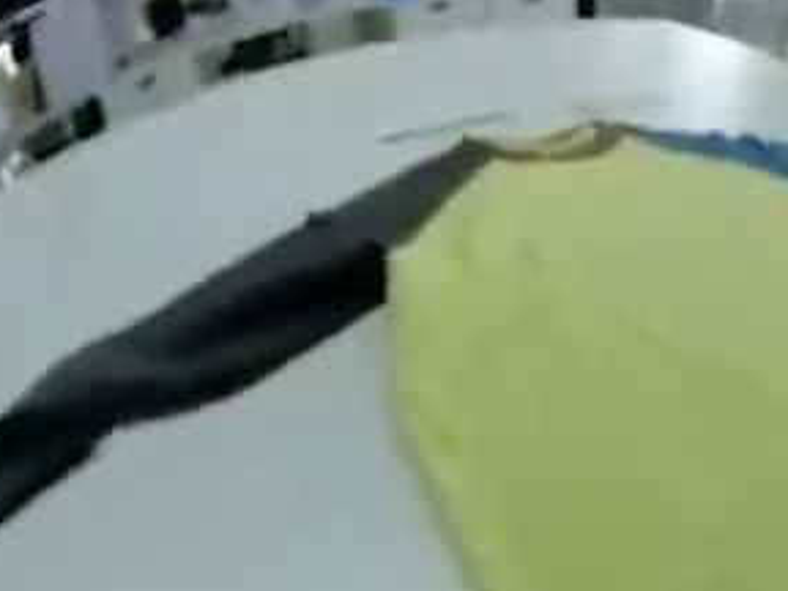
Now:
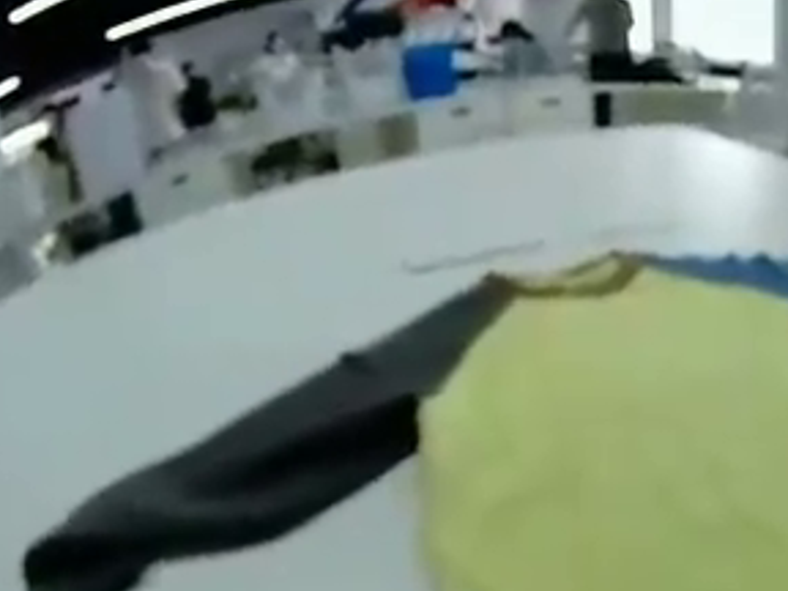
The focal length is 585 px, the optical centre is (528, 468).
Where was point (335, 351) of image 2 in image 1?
[301, 214]
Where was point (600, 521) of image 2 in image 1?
[578, 369]
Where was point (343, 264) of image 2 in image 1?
[312, 137]
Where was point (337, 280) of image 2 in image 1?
[306, 152]
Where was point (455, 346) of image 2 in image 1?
[427, 203]
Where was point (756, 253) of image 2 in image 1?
[742, 133]
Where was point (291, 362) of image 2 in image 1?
[256, 228]
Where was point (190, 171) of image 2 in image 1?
[157, 72]
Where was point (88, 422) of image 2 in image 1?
[48, 308]
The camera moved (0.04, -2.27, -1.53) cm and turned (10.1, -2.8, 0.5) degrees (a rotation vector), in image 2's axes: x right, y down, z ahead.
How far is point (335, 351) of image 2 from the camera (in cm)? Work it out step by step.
Same point in image 1: (301, 214)
Lens distortion: too large to triangulate
Depth by eye ≈ 40.5 cm
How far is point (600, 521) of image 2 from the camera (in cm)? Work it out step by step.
Same point in image 1: (578, 369)
Lens distortion: small
With the camera's turn undone = (578, 369) rotated by (-10.1, 2.8, -0.5) degrees = (606, 472)
Parallax in y = 472 - 521 = -49 px
Pixels from centre = 472 - 468 = 4 px
Depth = (focal length * move down - pixels from centre * move ahead) / parallax = (585 * (-2.27) - 4 * (-1.53)) / (-49) = (-1327.95 - (-6.12)) / (-49) = -1321.83 / (-49) = 27.0 cm
